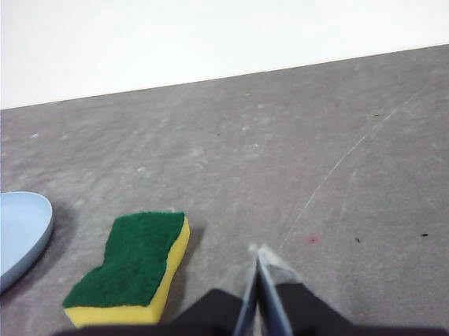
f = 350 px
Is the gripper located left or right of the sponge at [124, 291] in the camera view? right
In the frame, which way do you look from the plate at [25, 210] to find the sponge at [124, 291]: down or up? down
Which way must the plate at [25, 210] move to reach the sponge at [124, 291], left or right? right
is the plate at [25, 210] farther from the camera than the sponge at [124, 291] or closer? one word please farther
